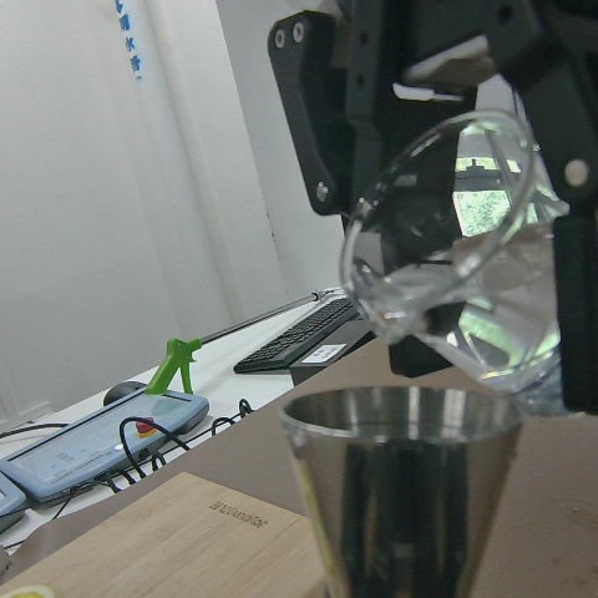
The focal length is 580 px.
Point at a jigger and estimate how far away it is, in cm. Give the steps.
Position in the image: (401, 467)
Endpoints: (302, 492), (500, 492)
Span in the image = 500 - 302 = 198 px
Physical span ≈ 4.1 cm
Distance = focal length * physical span / span in the image = 580 * 4.1 / 198 = 12.0 cm
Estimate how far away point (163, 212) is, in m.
2.72
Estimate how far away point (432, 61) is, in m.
0.14
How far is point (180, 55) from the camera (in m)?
2.37
